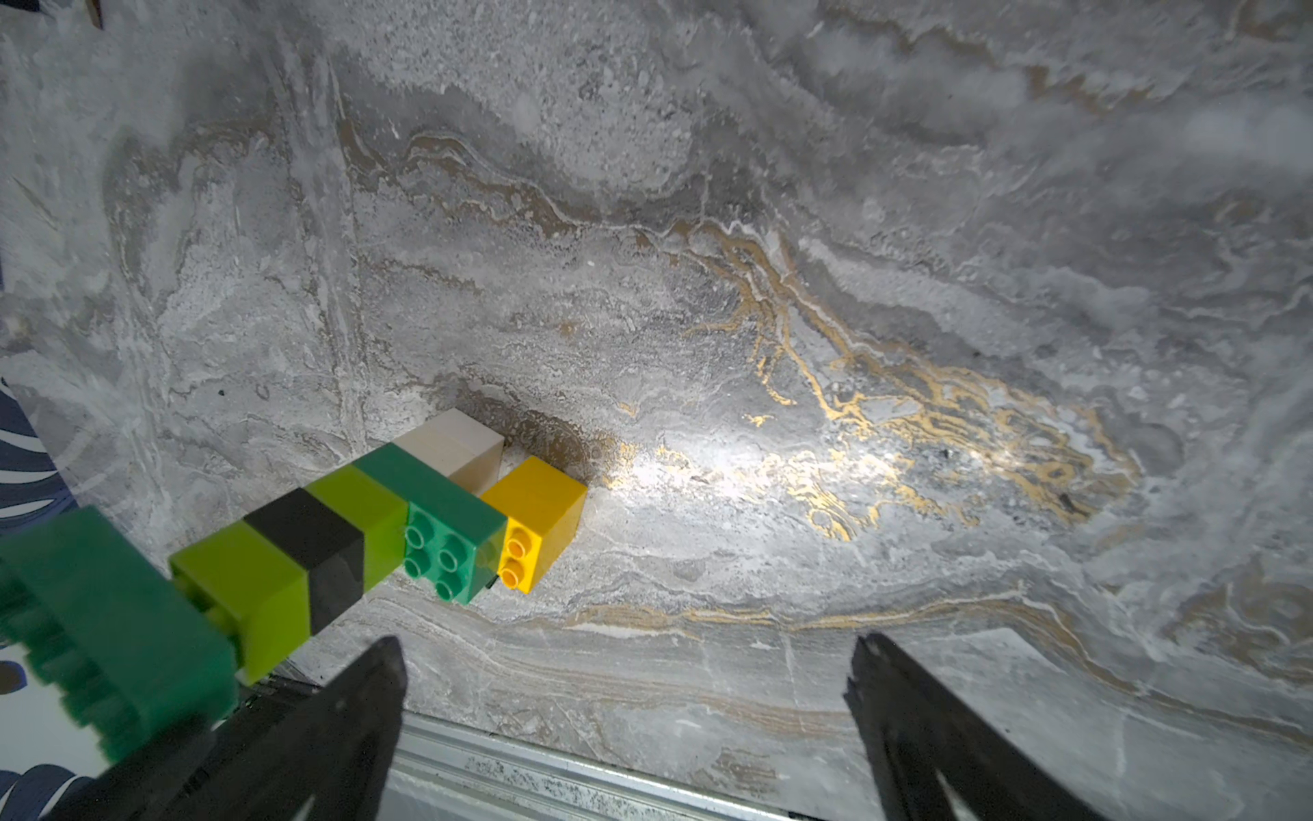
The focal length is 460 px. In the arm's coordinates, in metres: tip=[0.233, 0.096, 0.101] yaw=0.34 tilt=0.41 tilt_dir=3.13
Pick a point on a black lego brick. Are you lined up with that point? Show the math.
Black lego brick: at (298, 523)
Where the gripper would land: (732, 462)
Error right in the image ≈ -0.128 m
Error up in the image ≈ -0.007 m
Image right, in the arm's axes = (cos(yaw), sin(yaw)) = (cos(0.34), sin(0.34)) = (0.943, 0.333)
Image up, in the arm's axes = (-sin(yaw), cos(yaw)) = (-0.333, 0.943)
Move = error right * image right + error up * image up = -0.128 * (0.943, 0.333) + (-0.007) * (-0.333, 0.943) = (-0.118, -0.049) m
New position = tip + move = (0.233, 0.096) + (-0.118, -0.049) = (0.115, 0.047) m
Length of the move = sqrt((-0.118)^2 + (-0.049)^2) = 0.128 m
Lined up (within 0.02 m)? 0.128 >= 0.02, so no
